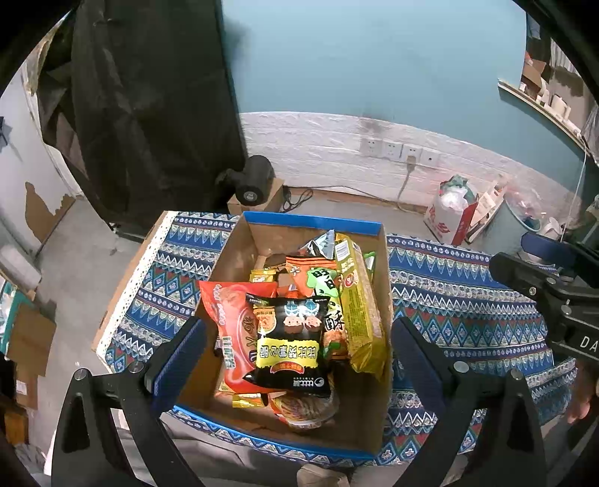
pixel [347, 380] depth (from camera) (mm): 289
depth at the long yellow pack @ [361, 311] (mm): 234
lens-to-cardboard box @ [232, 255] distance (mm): 345
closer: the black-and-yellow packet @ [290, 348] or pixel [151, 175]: black-and-yellow packet @ [290, 348]
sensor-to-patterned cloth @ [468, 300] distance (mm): 354
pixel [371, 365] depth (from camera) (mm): 190
